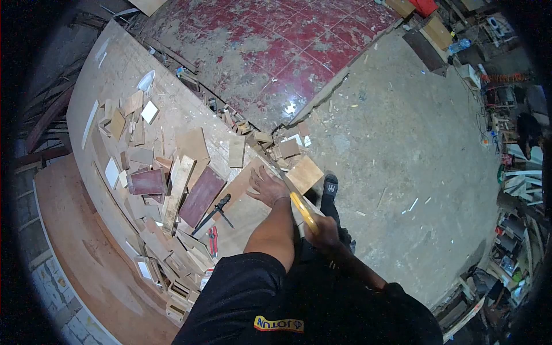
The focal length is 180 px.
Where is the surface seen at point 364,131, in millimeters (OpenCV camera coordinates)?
(626, -373, 1269)

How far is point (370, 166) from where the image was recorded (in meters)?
1.32

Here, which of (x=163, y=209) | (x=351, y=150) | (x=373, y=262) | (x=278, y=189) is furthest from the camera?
(x=373, y=262)

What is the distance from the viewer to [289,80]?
3.611 feet

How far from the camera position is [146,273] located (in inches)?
24.30

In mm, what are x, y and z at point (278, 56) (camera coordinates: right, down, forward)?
(-55, -879, 1058)

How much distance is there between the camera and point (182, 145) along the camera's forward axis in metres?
0.61

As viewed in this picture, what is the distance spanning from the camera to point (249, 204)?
24.94 inches

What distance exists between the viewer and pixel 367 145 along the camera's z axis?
4.212 feet

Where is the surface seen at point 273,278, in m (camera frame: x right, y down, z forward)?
(-0.018, 0.152, 0.239)

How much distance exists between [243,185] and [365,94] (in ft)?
3.90

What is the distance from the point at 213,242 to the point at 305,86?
1.09m

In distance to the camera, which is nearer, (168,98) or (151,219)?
(168,98)

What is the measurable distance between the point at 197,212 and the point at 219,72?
3.454ft

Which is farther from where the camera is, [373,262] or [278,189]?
[373,262]

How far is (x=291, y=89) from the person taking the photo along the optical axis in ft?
3.66

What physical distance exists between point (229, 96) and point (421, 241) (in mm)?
2382

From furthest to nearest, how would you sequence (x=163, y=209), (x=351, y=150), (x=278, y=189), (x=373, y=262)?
1. (x=373, y=262)
2. (x=351, y=150)
3. (x=163, y=209)
4. (x=278, y=189)

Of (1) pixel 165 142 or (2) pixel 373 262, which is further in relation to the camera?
(2) pixel 373 262

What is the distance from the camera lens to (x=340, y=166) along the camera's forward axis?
4.386 ft

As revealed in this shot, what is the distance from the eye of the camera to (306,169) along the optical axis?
61.6cm

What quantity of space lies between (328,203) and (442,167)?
1376 mm

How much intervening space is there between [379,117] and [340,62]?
546 mm
